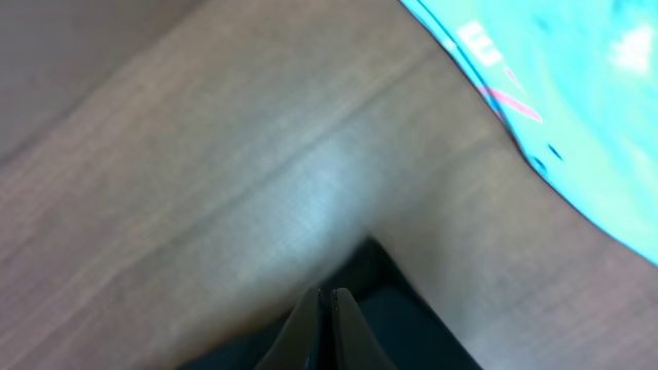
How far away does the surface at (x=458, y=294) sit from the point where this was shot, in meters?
0.261 meters.
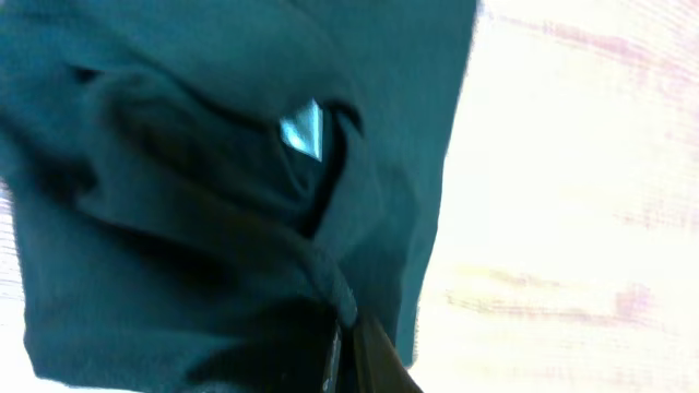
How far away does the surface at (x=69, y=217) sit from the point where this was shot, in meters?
0.164 meters.
